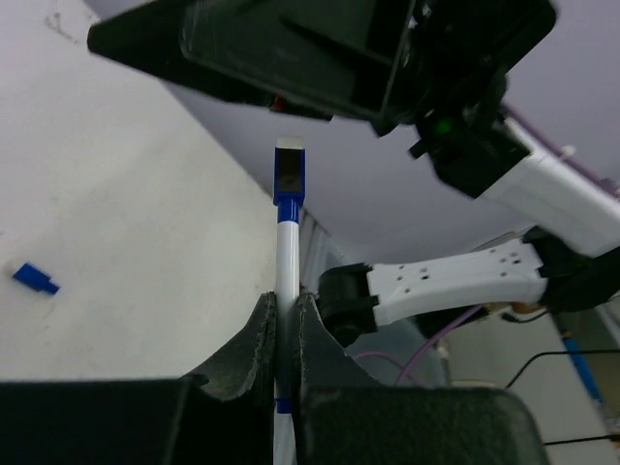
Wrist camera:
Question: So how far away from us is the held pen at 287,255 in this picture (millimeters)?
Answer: The depth is 139 millimeters.

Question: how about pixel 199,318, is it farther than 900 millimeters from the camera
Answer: Nope

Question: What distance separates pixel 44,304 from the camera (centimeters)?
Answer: Pixel 44,304 sits about 31.6 centimeters away.

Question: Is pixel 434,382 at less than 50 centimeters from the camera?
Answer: Nope

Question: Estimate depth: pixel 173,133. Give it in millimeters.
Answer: Looks like 563 millimeters.

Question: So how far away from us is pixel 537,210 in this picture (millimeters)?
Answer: 328 millimeters or so.

